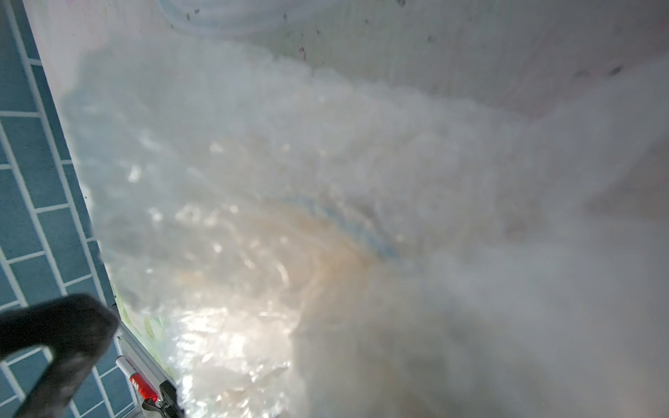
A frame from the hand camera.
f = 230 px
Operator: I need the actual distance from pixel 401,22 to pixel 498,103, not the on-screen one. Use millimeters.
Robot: 41 millimeters
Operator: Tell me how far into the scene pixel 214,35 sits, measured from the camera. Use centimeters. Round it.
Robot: 12 centimeters
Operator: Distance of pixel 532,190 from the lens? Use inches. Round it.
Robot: 3 inches
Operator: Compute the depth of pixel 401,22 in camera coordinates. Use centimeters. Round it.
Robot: 8 centimeters
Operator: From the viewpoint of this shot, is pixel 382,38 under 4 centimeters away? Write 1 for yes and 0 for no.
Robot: 0
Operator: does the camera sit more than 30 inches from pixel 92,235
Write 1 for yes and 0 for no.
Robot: 0
